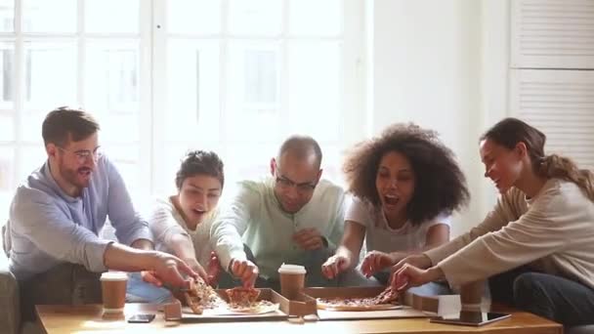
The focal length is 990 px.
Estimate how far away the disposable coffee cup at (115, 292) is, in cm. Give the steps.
Opposite edges: (113, 271), (113, 318)
Real span ≈ 13.4 cm
Apparent span = 318 − 271 = 47 px
Depth = focal length × real span ÷ apparent span = 990 × 13.4 ÷ 47 = 282.3 cm
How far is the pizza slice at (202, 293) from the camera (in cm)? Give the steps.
Opposite edges: (191, 278), (216, 308)
Real span ≈ 11.2 cm
Apparent span = √((216 − 191)² + (308 − 278)²) = 39 px
Depth = focal length × real span ÷ apparent span = 990 × 11.2 ÷ 39 = 284.3 cm
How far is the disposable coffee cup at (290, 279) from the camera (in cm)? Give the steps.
Opposite edges: (291, 264), (291, 299)
Real span ≈ 10.7 cm
Apparent span = 299 − 264 = 35 px
Depth = focal length × real span ÷ apparent span = 990 × 10.7 ÷ 35 = 302.7 cm
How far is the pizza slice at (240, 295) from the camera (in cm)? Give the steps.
Opposite edges: (225, 291), (259, 293)
Real span ≈ 10.3 cm
Apparent span = √((259 − 225)² + (293 − 291)²) = 34 px
Depth = focal length × real span ÷ apparent span = 990 × 10.3 ÷ 34 = 299.9 cm
